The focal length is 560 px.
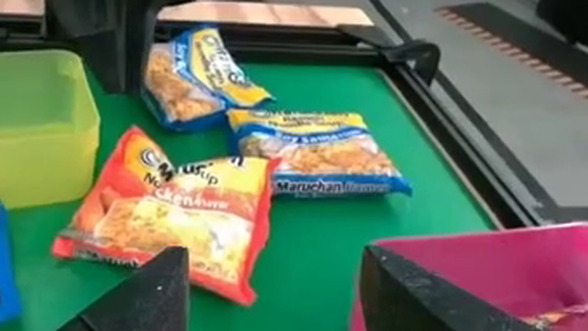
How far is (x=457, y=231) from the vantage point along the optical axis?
47.5cm

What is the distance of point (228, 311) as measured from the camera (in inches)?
14.35

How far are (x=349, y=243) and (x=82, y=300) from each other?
0.659 feet

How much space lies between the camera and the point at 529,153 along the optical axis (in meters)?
2.255

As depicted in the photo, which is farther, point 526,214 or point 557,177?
point 557,177

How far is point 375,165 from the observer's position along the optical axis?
0.474 meters

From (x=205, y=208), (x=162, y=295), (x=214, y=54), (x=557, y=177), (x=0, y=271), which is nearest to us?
(x=162, y=295)

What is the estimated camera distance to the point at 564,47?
318.1cm

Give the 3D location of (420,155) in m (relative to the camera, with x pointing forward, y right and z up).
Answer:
(0.557, 0.119, 0.010)

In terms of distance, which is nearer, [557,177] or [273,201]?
[273,201]

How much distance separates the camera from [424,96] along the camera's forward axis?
24.88 inches

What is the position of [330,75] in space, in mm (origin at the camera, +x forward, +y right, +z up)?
(659, 39, 103)

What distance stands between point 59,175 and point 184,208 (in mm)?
99

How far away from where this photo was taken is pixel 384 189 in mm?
473

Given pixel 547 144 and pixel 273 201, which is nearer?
pixel 273 201

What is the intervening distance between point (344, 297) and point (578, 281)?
0.162m

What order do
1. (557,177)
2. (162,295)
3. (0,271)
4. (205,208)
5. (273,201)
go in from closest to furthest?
1. (162,295)
2. (0,271)
3. (205,208)
4. (273,201)
5. (557,177)

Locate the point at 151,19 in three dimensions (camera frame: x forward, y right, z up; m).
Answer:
(0.354, -0.091, 0.093)

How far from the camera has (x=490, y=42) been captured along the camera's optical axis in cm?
308.7

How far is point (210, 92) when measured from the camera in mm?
537

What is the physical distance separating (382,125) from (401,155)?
0.051m

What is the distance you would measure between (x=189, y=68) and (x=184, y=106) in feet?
0.208

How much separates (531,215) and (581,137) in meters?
2.175
